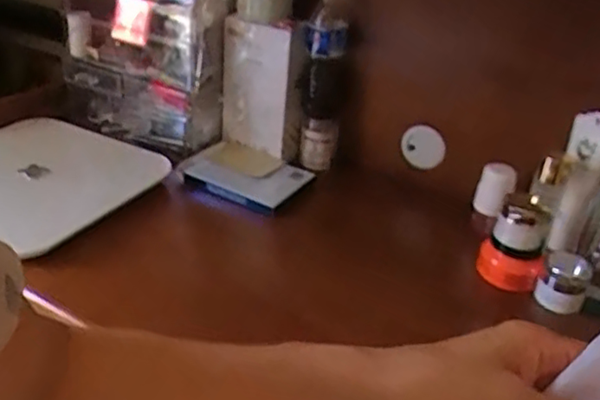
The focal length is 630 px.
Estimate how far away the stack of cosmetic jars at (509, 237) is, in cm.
89.6
